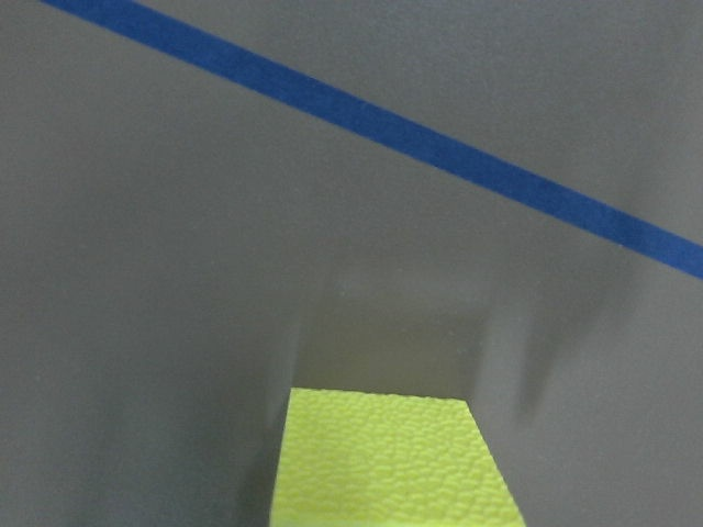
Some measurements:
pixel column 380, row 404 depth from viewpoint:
169 mm.
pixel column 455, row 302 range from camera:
169 mm.
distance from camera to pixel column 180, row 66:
148 mm.
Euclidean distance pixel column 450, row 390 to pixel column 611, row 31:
124 mm.
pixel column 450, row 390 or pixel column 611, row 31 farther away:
Pixel column 450, row 390.
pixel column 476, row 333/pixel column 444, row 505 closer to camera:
Pixel column 444, row 505.
